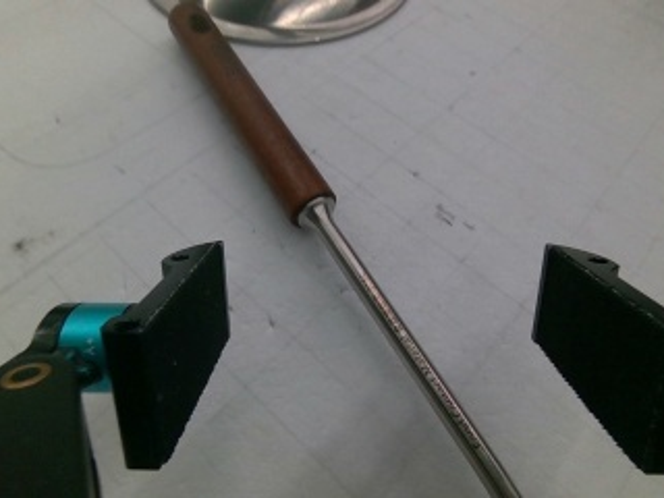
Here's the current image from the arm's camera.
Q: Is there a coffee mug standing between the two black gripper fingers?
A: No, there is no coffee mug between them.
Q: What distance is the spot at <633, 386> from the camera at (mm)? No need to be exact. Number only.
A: 72
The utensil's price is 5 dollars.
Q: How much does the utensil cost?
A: The utensil costs 5 dollars.
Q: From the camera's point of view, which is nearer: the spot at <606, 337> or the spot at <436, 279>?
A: spot at <606, 337>
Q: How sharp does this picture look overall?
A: Slightly soft and grainy
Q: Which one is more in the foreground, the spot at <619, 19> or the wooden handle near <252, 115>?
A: wooden handle near <252, 115>
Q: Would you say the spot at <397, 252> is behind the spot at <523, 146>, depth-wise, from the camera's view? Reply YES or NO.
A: NO.
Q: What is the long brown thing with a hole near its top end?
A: A wooden handle
